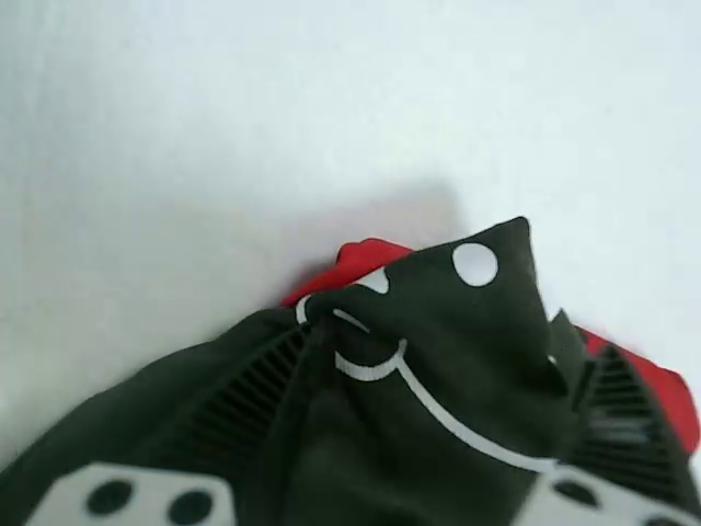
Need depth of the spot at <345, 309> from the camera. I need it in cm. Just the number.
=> 11.6
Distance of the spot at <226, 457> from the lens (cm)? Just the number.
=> 8.8
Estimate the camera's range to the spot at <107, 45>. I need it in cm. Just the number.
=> 12.0
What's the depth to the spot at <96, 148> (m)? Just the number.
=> 0.122
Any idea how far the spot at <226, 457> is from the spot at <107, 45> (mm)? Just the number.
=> 99
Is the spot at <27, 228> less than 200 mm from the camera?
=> Yes
